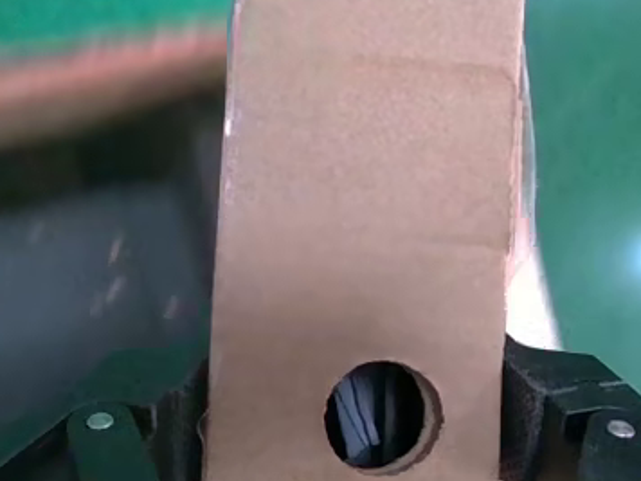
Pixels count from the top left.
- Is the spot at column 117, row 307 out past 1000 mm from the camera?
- no
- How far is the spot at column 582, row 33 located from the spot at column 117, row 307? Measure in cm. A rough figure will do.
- Best guess: 44 cm.
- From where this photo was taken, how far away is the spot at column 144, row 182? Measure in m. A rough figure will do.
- It's about 0.60 m away.
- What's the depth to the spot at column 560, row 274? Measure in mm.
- It's about 679 mm away.
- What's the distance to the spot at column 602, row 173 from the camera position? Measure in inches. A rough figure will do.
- It's roughly 27 in from the lens.
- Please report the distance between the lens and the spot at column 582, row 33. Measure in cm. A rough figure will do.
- About 67 cm from the camera.
